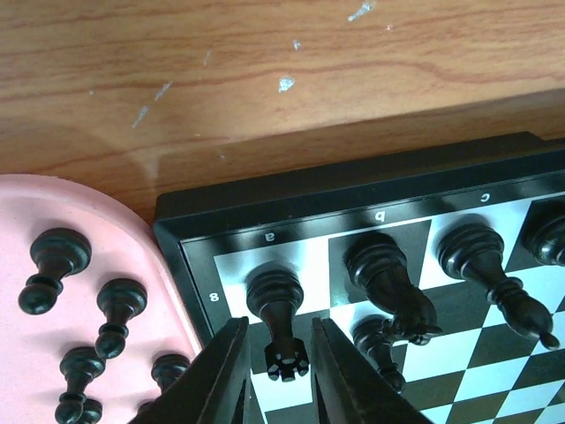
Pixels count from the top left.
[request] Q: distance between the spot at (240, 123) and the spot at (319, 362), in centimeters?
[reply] 6.5 cm
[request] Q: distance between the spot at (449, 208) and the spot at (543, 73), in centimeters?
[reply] 4.6 cm
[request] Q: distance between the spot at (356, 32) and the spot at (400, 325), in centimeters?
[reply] 7.3 cm
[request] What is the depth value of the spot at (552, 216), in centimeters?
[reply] 10.6 cm
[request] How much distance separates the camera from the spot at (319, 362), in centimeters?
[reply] 8.5 cm
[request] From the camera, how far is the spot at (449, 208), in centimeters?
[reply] 9.9 cm
